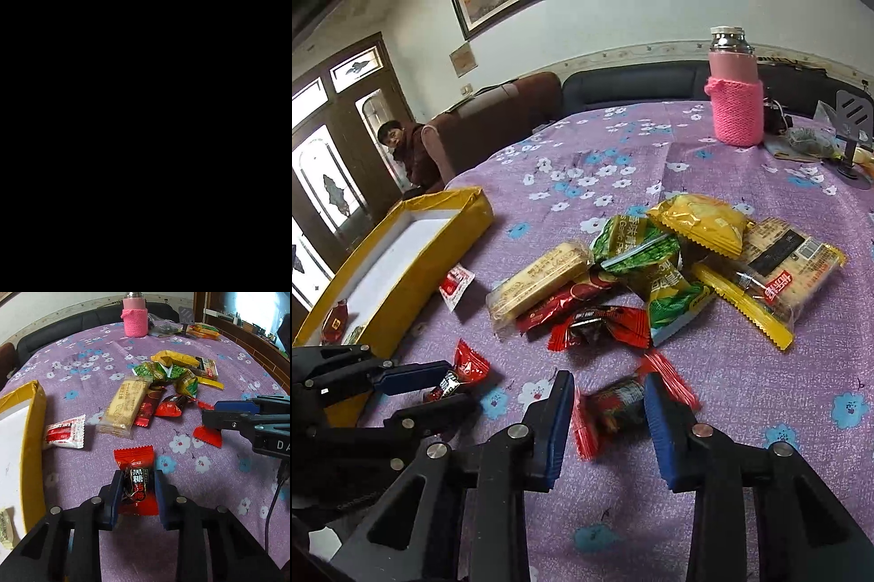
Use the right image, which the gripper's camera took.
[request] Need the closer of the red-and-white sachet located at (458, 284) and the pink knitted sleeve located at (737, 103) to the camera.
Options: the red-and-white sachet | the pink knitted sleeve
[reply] the red-and-white sachet
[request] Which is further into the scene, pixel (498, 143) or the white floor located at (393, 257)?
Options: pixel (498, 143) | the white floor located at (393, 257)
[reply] pixel (498, 143)
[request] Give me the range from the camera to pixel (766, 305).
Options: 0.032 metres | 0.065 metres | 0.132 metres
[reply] 0.132 metres
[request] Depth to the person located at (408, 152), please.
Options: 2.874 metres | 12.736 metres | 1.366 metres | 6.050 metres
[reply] 1.366 metres
